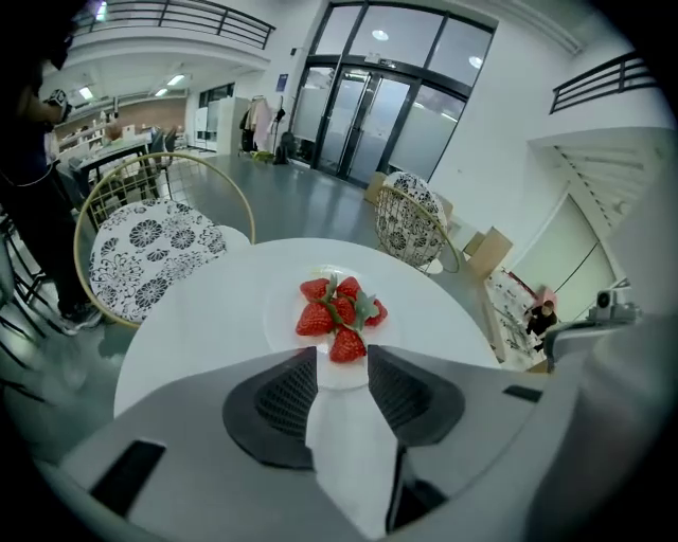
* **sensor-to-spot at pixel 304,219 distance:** 6.2 ft
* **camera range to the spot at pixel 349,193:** 9.6 ft
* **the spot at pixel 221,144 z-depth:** 8.9 ft
